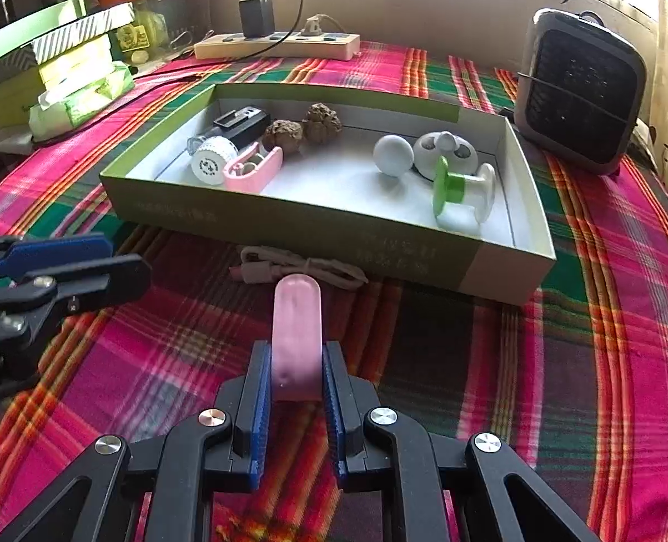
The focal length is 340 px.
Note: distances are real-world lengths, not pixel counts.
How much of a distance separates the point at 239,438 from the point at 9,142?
58.4cm

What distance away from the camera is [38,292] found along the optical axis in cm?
7.3

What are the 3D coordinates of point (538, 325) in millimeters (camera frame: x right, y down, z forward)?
(102, 27, 146)

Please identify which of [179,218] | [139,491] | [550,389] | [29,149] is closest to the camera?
[139,491]

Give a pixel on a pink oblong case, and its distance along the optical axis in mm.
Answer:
(296, 332), 116 mm

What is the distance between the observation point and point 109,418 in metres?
0.111

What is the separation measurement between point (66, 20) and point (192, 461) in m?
0.666

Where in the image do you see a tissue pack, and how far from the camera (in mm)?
(84,99), 283 mm

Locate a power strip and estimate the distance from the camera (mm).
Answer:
[322, 48], 390 mm

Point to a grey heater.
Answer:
(578, 99)

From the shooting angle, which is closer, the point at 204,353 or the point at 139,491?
the point at 139,491

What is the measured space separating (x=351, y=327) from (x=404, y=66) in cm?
39.5

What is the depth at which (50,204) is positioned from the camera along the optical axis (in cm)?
20.3

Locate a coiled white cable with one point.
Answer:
[328,267]

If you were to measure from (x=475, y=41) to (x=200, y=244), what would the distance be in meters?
0.580

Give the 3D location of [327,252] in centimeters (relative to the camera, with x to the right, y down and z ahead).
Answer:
(-0.3, -0.8, 15.7)

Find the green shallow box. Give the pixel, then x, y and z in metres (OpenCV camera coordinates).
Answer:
(295, 222), at (-0.017, -0.021, 0.148)

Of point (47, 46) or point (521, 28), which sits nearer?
point (47, 46)

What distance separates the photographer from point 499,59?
46.6 centimetres

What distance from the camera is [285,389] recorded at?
11.0 centimetres

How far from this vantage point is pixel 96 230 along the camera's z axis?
182 mm

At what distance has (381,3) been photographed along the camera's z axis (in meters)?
0.466

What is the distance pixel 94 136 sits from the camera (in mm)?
276
